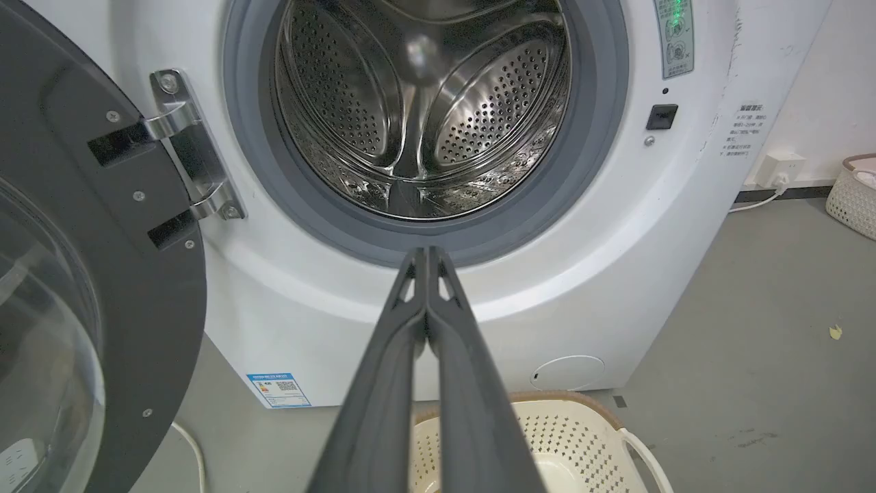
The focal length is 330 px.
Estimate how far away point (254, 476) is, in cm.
51.2
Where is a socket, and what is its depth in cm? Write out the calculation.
Location: (780, 163)
Endpoints: (770, 187), (788, 152)
Size in the image = sqrt((788 - 770)^2 + (187 - 152)^2) = 39 px
Real size ≈ 10.4 cm
Distance = focal length * real size / size in the image = 330 * 10.4 / 39 = 88.0 cm
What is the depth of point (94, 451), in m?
0.189
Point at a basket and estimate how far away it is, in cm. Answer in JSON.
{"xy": [579, 439], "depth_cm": 45.4}
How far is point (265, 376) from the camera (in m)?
0.495
